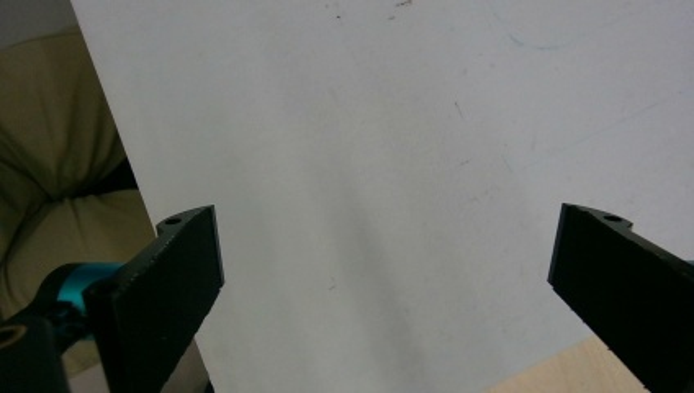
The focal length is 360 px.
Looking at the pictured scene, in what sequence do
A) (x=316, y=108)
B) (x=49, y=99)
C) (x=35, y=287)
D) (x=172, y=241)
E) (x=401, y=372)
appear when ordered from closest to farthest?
(x=172, y=241) < (x=401, y=372) < (x=316, y=108) < (x=35, y=287) < (x=49, y=99)

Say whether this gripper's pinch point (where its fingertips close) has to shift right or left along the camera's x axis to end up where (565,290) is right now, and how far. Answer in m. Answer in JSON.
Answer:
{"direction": "right", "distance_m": 0.048}

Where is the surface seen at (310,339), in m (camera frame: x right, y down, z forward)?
(-0.025, 0.099, 0.244)

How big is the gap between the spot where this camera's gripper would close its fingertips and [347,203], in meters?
0.144

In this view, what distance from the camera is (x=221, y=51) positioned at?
0.273 m

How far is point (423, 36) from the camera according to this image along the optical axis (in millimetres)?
274

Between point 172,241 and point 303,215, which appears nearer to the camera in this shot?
point 172,241

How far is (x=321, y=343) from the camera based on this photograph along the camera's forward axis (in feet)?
0.798

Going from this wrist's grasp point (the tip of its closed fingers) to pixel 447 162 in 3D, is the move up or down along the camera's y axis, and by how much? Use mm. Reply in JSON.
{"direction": "up", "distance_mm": 31}

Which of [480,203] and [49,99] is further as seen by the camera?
[49,99]

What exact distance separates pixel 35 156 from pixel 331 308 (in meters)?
0.400

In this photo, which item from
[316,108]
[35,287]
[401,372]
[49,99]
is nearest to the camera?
[401,372]

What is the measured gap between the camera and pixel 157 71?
0.888 feet

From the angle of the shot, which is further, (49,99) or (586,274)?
(49,99)

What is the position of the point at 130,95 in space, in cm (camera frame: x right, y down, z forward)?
(-16.4, -7.6, 26.8)

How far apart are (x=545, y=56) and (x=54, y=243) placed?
0.491m

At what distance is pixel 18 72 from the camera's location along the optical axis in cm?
38.6

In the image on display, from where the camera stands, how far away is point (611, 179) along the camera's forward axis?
26.0 centimetres

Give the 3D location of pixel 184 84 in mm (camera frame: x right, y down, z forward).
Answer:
(-123, -85, 269)

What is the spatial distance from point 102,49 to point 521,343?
1.243 feet

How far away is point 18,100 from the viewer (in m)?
0.386

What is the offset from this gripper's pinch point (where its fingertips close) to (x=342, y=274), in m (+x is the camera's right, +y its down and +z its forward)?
(-0.011, 0.048, 0.137)

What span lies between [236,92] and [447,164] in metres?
0.166

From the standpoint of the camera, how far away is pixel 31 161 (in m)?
0.404

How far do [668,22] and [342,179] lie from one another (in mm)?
282

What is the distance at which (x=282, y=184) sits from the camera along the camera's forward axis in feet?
0.846

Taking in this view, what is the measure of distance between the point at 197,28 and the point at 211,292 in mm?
255
